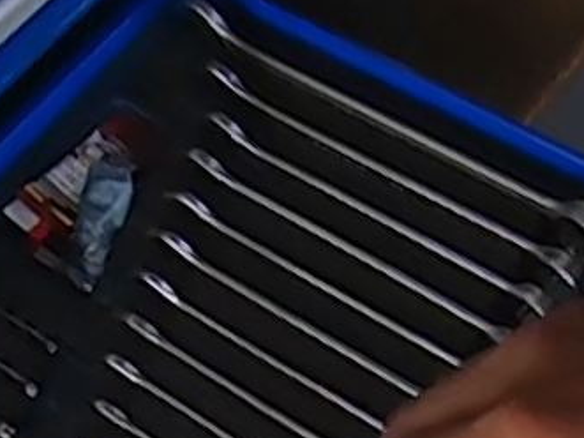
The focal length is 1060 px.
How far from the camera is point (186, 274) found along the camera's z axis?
0.656 meters

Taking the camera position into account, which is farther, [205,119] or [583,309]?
[205,119]

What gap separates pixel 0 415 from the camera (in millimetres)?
633

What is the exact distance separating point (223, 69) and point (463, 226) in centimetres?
19.7

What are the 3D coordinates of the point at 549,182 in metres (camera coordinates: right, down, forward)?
(0.161, -0.023, 0.655)

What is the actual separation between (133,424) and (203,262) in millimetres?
110

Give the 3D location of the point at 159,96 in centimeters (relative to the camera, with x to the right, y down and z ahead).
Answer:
(-8.7, -8.1, 72.3)

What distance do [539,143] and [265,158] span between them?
6.97 inches

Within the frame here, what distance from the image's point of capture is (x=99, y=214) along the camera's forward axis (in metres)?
0.689

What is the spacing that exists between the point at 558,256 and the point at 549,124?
3.639 feet

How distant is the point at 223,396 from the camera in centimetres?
61.8

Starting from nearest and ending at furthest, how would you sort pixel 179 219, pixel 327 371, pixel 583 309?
pixel 583 309, pixel 327 371, pixel 179 219

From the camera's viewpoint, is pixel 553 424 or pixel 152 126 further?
pixel 152 126

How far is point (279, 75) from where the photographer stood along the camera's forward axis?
72.9 centimetres

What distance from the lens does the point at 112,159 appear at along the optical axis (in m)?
0.719

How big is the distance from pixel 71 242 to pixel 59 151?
6.8 centimetres

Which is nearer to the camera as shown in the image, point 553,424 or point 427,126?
point 553,424

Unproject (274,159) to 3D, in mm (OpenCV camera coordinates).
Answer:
(-11, -38, 699)

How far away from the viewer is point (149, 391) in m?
0.621

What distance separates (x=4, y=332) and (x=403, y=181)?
26.4 cm

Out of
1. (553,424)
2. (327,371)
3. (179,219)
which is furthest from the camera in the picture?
(179,219)

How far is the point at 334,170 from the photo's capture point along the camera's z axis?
69.0 centimetres

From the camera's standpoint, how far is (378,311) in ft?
2.062
